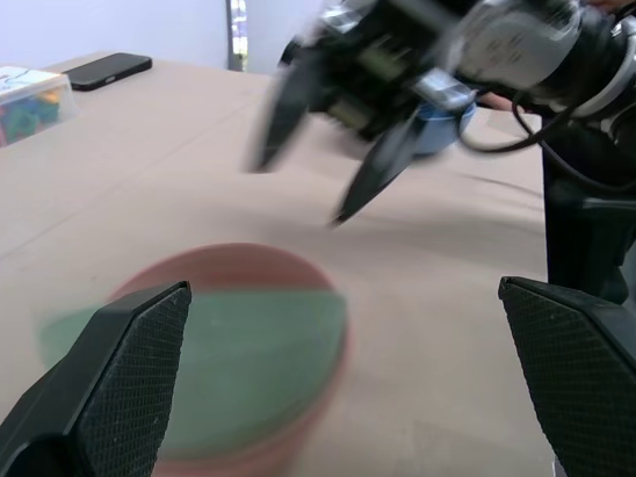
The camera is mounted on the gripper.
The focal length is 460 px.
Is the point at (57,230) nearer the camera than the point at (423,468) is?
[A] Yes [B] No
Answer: B
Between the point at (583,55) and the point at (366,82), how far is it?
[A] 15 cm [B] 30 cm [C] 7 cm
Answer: A
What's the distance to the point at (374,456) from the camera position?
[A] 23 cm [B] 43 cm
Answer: A
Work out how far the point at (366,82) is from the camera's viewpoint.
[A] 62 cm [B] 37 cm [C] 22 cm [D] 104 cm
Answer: C
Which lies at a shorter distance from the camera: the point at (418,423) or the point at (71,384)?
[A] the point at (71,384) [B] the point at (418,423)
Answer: A
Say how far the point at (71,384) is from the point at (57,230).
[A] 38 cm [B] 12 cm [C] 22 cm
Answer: A
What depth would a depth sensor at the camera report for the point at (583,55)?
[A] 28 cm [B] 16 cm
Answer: A
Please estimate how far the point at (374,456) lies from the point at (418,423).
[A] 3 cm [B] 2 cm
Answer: A
